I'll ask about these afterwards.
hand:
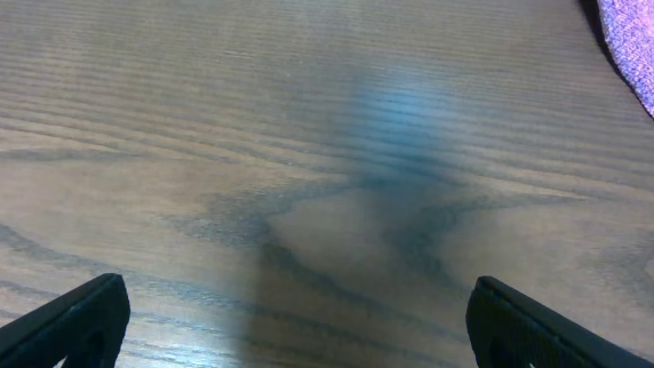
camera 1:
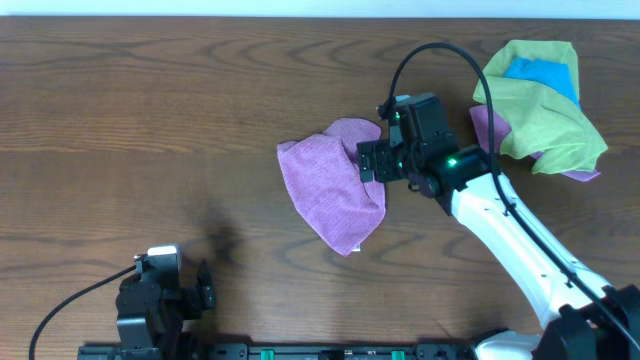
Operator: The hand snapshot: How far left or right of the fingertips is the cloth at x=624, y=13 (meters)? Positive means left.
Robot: -0.222
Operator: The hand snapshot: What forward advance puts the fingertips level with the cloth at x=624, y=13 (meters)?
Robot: 0.196
